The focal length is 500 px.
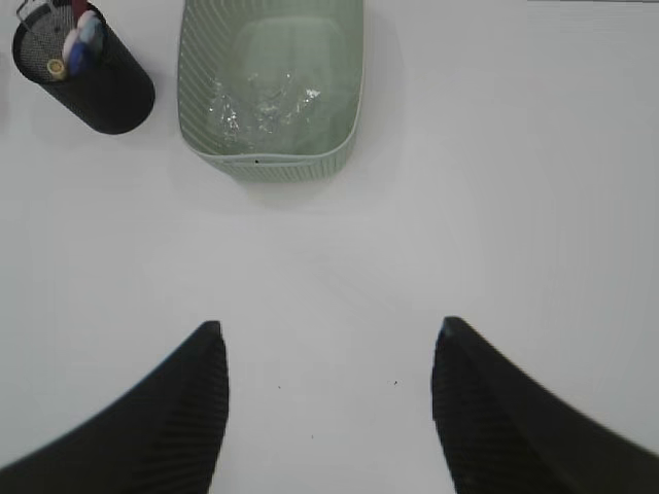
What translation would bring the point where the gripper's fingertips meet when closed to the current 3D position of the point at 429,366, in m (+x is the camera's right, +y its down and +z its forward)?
(0.087, 0.096, 0.320)

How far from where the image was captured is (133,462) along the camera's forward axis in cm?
6.6

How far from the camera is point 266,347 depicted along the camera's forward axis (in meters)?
0.456

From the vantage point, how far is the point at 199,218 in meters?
0.490

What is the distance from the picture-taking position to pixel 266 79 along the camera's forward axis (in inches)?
20.28

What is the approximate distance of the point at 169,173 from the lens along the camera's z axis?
505 millimetres

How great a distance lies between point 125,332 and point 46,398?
0.292ft

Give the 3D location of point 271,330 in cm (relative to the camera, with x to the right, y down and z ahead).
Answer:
(-5.5, 9.4, 45.9)

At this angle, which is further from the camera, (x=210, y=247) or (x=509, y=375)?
(x=210, y=247)

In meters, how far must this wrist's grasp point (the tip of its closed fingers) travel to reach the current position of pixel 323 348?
0.341

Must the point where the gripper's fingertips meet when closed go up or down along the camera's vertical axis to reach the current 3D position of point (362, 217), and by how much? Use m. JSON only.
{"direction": "up", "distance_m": 0.035}

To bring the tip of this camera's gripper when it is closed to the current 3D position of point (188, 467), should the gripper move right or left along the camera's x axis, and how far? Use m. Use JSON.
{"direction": "left", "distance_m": 0.024}

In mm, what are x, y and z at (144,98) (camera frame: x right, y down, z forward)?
(-185, -128, 504)

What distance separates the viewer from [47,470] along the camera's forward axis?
6.4 centimetres

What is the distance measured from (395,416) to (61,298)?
1.077 feet

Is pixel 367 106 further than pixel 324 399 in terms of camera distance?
Yes

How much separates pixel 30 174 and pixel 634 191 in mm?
584

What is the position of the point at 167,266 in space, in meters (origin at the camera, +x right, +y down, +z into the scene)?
(-0.156, 0.037, 0.482)

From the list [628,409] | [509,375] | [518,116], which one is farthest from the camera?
[518,116]

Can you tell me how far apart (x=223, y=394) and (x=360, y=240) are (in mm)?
365

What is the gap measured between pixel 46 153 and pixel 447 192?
15.93 inches

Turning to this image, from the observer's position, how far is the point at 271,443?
0.437m

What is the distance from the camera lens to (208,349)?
0.329ft

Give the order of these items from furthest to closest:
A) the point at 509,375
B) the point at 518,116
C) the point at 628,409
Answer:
1. the point at 518,116
2. the point at 628,409
3. the point at 509,375

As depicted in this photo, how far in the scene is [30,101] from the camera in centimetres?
53.6

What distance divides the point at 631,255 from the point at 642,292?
0.033 m
